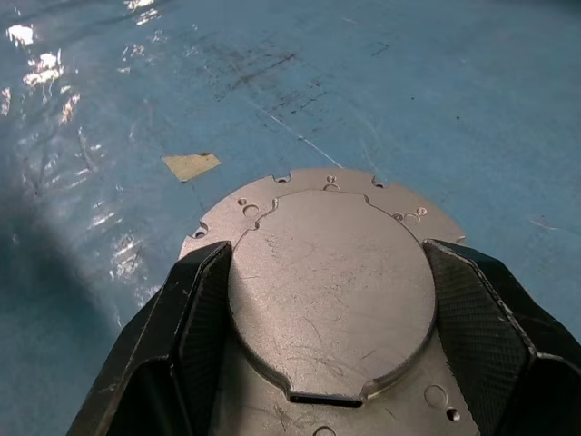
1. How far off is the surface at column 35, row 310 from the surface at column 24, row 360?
The distance is about 2.2 cm.
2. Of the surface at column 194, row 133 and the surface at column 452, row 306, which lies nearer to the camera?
Pretty sure it's the surface at column 452, row 306.
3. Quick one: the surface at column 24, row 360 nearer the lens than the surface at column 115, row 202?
Yes.
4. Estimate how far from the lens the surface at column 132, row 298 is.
It's 15.2 cm away.
